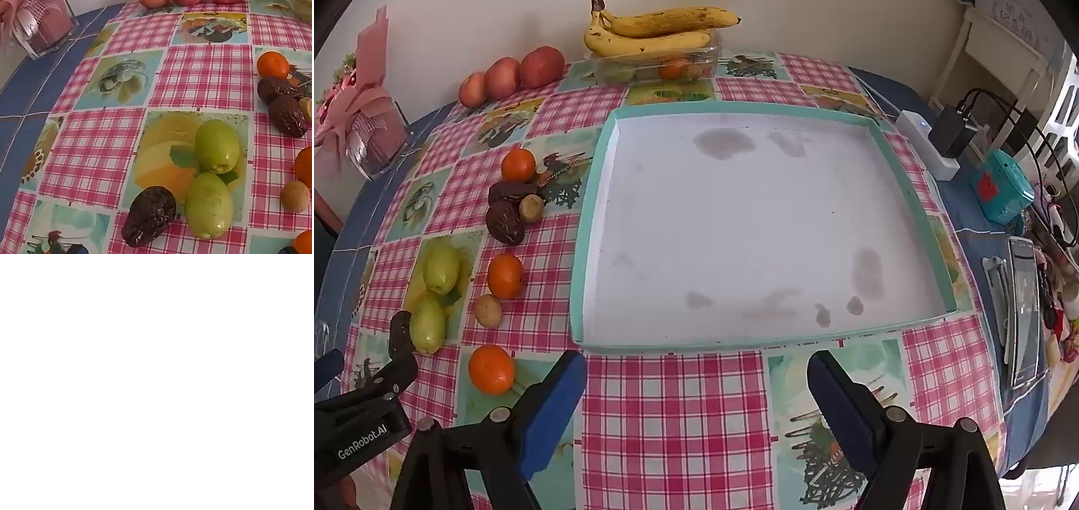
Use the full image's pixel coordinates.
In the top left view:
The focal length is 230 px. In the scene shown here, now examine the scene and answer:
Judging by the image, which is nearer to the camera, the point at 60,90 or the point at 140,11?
the point at 60,90

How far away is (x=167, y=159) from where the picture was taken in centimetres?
22.5

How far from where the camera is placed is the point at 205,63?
0.297 m

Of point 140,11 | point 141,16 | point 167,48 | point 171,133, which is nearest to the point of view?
point 171,133

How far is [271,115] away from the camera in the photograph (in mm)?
201

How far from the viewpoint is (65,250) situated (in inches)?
7.72

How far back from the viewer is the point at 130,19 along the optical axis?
449mm

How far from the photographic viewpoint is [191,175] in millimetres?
208

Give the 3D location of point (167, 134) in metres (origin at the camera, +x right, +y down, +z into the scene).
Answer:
(0.012, 0.008, 0.244)

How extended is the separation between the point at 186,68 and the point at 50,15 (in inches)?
14.36

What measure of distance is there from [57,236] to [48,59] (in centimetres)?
41.8

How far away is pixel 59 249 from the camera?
19.9 centimetres

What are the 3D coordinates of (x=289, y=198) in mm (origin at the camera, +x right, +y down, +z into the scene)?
(107, 53, 150)

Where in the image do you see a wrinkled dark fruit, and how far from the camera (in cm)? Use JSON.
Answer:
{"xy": [148, 216], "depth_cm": 16.7}

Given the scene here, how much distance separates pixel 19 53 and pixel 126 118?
0.608 m

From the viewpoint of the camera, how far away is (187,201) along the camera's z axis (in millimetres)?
164

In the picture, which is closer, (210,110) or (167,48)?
(210,110)

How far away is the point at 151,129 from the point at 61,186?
0.126 meters
